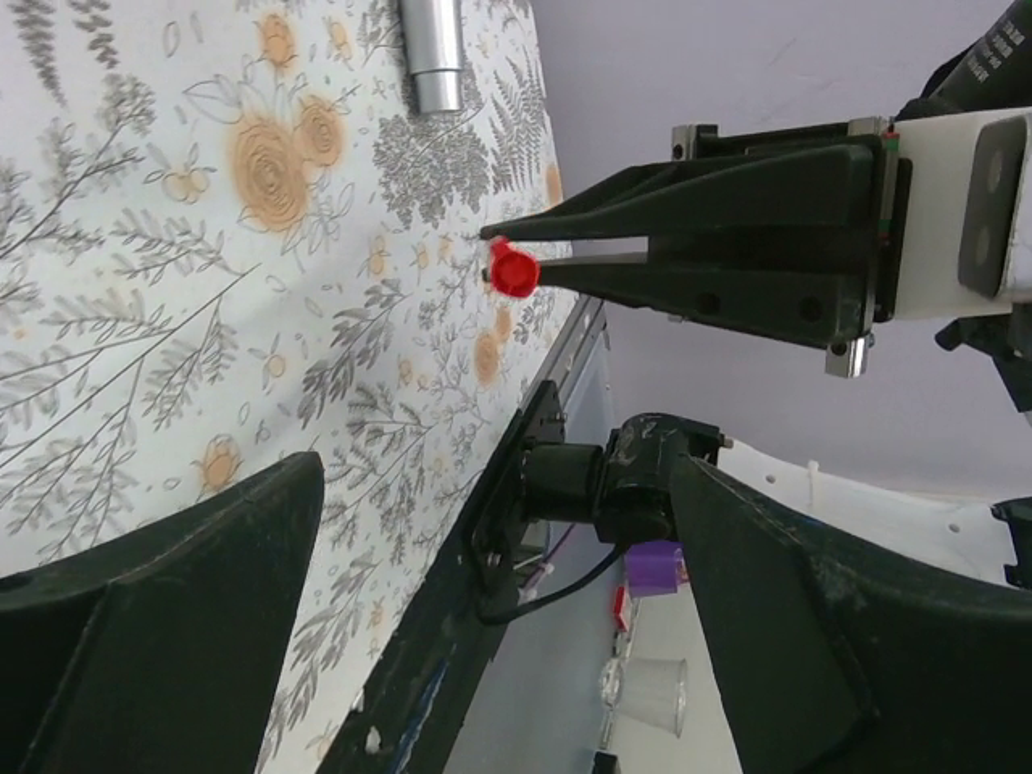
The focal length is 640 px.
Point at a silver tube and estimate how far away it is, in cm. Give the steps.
Pixel: (428, 24)
Edges: (407, 57), (461, 53)
Span in pixels = √((461 - 407)² + (57 - 53)²) = 54 px
True span ≈ 2.9 cm
Depth = focal length · true span / span in pixels = 640 · 2.9 / 54 = 34.4 cm
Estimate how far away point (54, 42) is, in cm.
17.7
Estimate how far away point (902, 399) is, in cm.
67.4
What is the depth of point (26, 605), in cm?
6.2
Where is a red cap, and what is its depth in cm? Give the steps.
Pixel: (513, 270)
Edges: (491, 268), (539, 268)
Span in pixels = 539 - 491 = 48 px
True span ≈ 1.2 cm
Depth = focal length · true span / span in pixels = 640 · 1.2 / 48 = 16.0 cm
